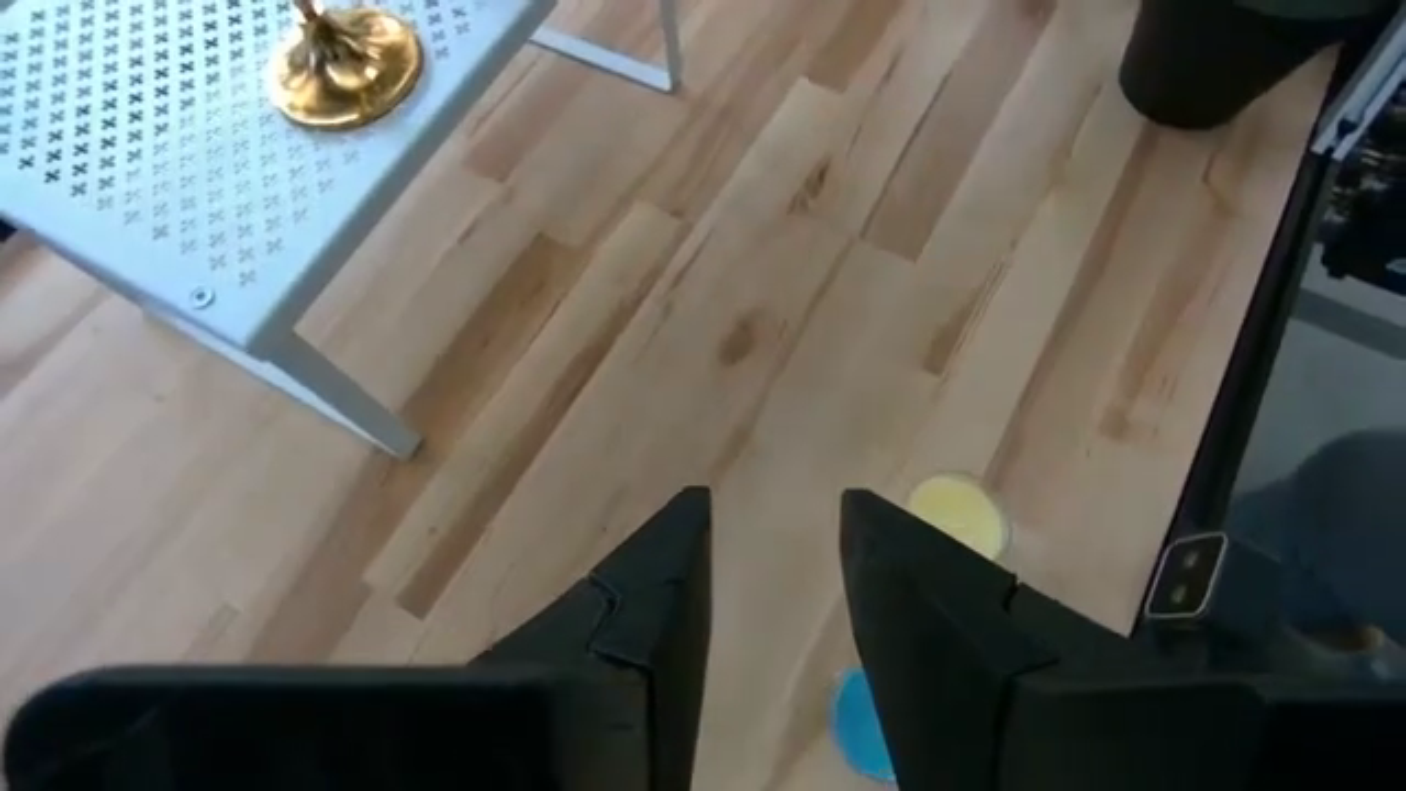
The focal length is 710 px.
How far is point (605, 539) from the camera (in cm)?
38.6
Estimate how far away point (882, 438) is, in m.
0.40
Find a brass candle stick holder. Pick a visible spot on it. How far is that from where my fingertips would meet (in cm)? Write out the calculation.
Where the fingertips would meet: at (773, 525), depth ≈ 11.0 cm
Brass candle stick holder: at (348, 58), depth ≈ 29.6 cm
Forward = object depth - fingertip depth = 29.6 - 11.0 = 18.6 cm
Right of the fingertips ≈ -16.1 cm
Down from the fingertips ≈ -16.3 cm
Straight-line distance = sqrt(forward^2 + right^2 + down^2) = sqrt(18.6^2 + (-16.1)^2 + (-16.3)^2) = 29.5 cm
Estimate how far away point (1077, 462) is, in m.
0.39
